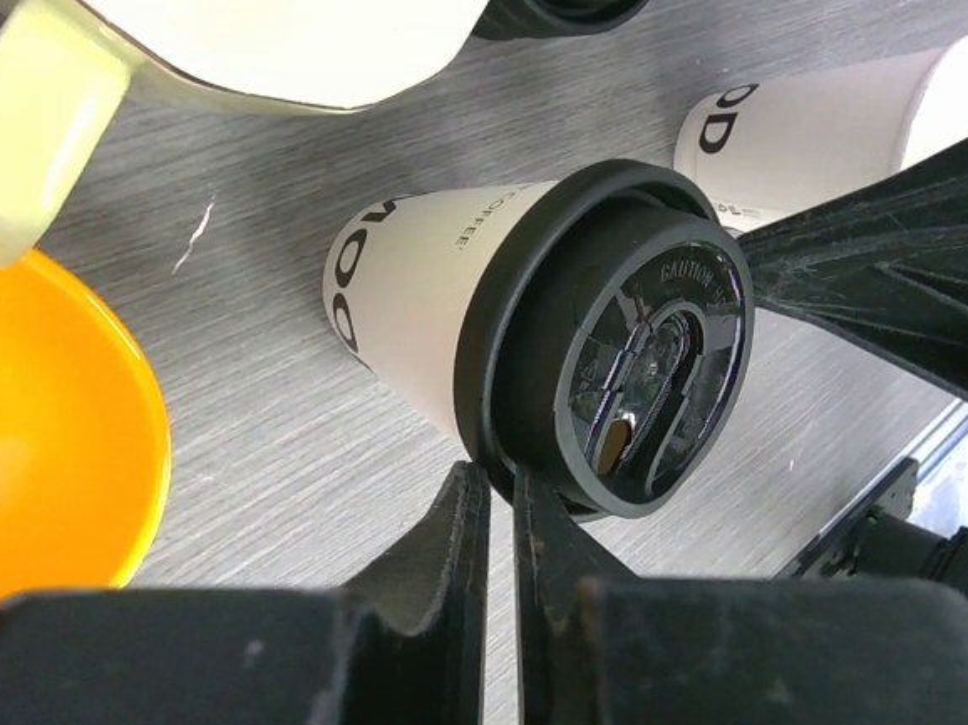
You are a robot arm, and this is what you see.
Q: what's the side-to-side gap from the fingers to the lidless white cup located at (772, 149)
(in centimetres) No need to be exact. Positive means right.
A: +11
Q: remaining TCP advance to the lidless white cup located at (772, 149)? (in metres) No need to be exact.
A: 0.16
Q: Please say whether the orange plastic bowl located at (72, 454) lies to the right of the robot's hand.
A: No.
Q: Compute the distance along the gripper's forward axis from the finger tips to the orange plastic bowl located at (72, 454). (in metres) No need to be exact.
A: 0.01
